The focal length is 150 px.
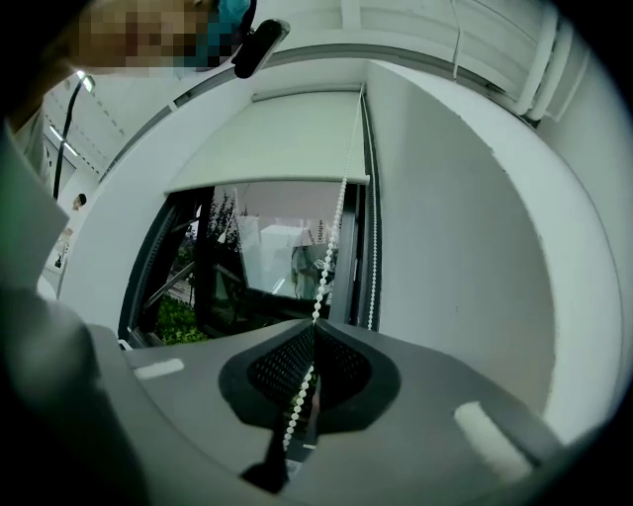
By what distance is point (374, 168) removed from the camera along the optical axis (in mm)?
324

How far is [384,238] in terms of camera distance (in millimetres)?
263

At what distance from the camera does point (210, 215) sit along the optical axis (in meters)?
0.580

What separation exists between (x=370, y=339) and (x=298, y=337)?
42 millimetres

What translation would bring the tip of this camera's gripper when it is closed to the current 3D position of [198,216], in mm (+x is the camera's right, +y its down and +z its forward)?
(-530, -203, 452)

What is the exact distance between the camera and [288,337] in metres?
0.075

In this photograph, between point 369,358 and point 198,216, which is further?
point 198,216

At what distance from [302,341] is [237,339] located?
40mm

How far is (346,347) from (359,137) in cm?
47.5

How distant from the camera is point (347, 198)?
1.138 ft

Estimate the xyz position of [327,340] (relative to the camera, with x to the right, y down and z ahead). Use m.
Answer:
(0.006, 0.058, 0.087)

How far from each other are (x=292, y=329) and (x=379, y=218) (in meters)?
0.265

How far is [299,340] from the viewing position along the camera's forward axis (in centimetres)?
8.4

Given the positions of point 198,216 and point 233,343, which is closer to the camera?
point 233,343

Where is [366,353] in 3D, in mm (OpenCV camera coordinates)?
(23, 48, 60)

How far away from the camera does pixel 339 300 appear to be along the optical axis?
265 mm

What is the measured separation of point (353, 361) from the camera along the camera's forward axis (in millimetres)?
66

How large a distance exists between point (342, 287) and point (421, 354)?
225mm

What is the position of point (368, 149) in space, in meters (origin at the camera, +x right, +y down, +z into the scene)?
(0.134, -0.268, 0.343)

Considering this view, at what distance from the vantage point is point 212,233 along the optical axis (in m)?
0.592

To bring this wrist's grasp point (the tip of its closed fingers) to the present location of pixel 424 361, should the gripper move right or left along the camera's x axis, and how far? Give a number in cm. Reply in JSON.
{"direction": "right", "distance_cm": 5.1}

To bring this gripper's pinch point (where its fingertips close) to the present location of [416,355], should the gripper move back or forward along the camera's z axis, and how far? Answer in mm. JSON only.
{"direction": "back", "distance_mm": 56}

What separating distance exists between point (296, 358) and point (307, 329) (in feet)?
0.065

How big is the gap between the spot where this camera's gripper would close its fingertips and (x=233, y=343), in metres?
0.057
